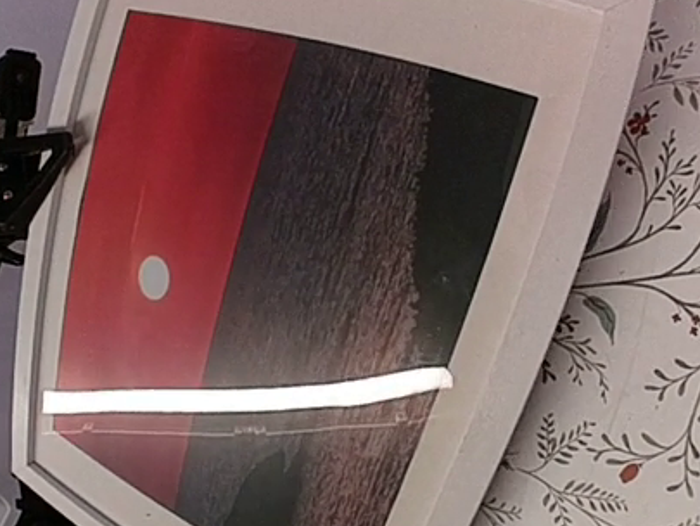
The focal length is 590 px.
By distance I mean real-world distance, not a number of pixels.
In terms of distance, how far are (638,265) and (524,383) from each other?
82 mm

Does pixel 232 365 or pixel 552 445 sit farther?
pixel 232 365

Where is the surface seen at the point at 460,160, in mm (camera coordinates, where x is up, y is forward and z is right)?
(46, 255, 49)

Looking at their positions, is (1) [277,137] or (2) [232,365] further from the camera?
(2) [232,365]

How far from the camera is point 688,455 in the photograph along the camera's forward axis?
22.1 centimetres

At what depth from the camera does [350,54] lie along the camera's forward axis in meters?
0.275

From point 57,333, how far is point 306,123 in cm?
23.6

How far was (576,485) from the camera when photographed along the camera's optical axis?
26.0 cm

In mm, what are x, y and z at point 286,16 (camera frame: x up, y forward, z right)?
(128, 287, -33)

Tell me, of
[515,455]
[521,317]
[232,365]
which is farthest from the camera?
[232,365]

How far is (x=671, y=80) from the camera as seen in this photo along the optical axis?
25.8 cm

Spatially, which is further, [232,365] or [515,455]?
[232,365]

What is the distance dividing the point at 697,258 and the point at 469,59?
137mm

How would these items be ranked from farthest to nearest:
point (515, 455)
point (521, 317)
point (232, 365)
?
point (232, 365), point (515, 455), point (521, 317)

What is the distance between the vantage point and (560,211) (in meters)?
0.234

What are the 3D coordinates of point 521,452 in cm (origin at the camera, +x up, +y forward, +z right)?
(-9.8, 28.9, 9.0)

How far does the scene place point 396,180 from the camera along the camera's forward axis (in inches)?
10.58

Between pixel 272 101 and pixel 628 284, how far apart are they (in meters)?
0.199

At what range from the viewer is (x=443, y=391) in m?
0.264

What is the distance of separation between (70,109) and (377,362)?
25.8cm

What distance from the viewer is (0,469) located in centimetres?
77.1

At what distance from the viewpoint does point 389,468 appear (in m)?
0.278

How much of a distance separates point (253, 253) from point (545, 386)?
16.6 cm
